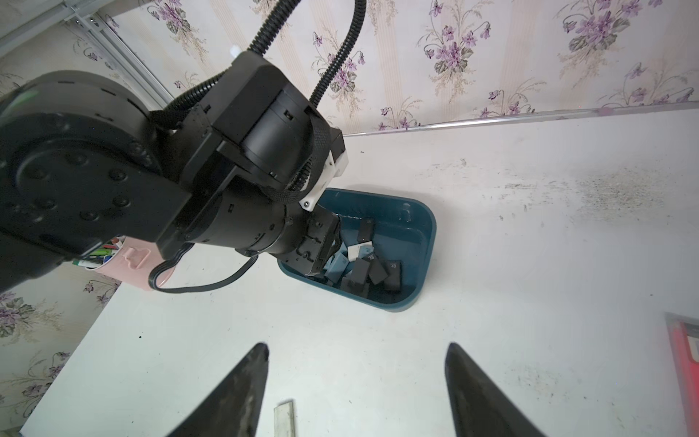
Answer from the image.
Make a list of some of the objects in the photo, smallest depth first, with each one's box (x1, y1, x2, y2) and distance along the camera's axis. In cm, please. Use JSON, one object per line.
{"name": "black block", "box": [347, 259, 371, 285], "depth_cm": 37.8}
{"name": "black block", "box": [384, 260, 401, 291], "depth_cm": 37.9}
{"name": "black block", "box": [363, 252, 388, 285], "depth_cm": 38.1}
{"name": "black block", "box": [340, 276, 369, 298], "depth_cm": 38.2}
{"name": "teal plastic bin", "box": [279, 189, 437, 312], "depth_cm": 43.2}
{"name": "black block", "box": [358, 218, 375, 243], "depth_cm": 44.1}
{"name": "pink plastic container", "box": [91, 237, 174, 290], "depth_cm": 48.9}

